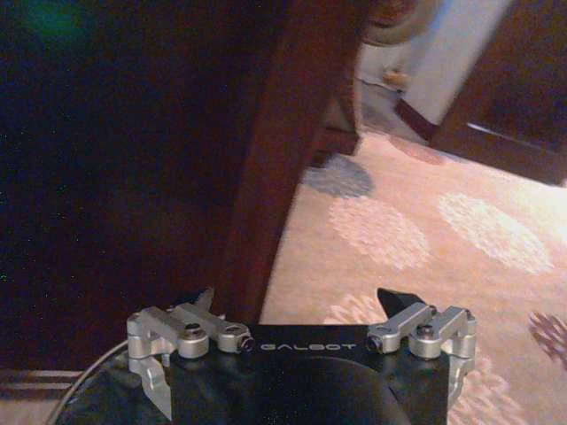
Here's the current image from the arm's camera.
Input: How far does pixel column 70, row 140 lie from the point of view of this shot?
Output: 12 inches
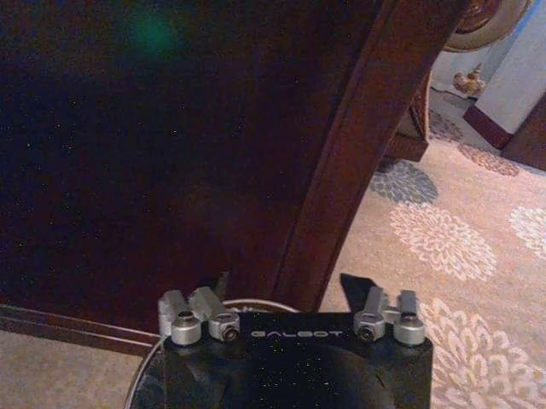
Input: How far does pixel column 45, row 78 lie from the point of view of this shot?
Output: 13 inches
